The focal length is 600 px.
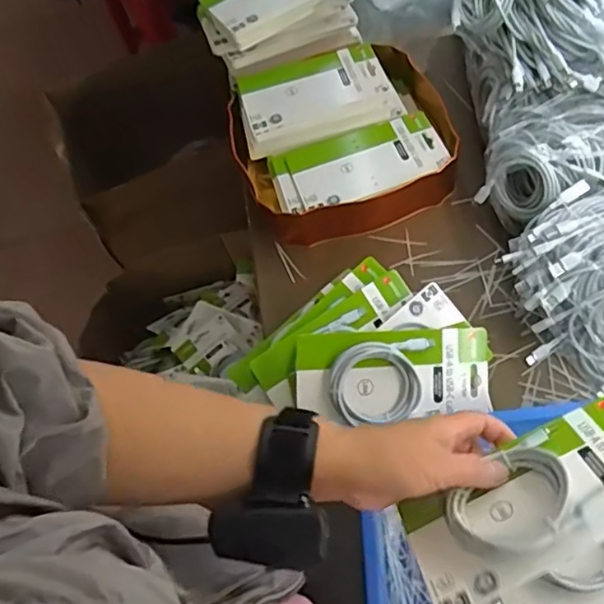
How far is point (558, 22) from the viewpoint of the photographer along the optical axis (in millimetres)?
585

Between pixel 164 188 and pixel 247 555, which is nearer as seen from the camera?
pixel 247 555

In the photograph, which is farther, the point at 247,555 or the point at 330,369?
the point at 330,369

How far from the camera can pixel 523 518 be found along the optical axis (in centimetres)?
36.6

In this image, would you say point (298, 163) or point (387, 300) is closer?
point (387, 300)

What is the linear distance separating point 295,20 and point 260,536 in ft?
2.124

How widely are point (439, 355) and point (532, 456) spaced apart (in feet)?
0.552

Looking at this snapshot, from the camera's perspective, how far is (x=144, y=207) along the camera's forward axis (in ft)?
4.309

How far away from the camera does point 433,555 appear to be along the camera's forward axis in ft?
1.244

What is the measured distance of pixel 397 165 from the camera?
27.16 inches

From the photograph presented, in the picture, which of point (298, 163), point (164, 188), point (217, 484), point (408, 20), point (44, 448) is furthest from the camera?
point (164, 188)

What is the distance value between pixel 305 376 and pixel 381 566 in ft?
0.565

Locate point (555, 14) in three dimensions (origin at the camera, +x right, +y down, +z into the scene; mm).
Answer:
(263, -299, 582)

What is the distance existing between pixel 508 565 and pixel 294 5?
0.695 meters

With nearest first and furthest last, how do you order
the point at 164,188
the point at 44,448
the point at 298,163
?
1. the point at 44,448
2. the point at 298,163
3. the point at 164,188

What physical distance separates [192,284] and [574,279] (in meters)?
0.851

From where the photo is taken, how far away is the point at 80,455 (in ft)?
1.065

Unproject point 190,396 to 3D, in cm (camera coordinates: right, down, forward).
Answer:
(-6.8, 5.8, 39.0)

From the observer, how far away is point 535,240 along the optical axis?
560 mm

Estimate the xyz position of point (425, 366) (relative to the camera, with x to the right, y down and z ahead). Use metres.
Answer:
(0.115, 0.060, 0.549)

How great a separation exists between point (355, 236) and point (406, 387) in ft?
0.741

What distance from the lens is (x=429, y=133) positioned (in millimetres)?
712

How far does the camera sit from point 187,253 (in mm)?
1219
